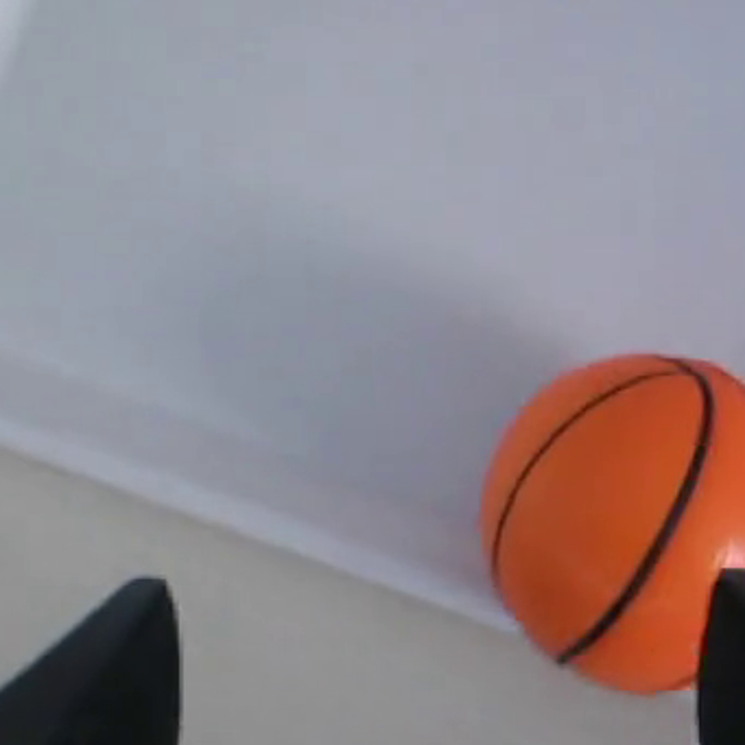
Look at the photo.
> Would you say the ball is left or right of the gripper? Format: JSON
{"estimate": "right"}
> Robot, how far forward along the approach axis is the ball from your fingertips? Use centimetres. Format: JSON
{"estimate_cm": 4.1}
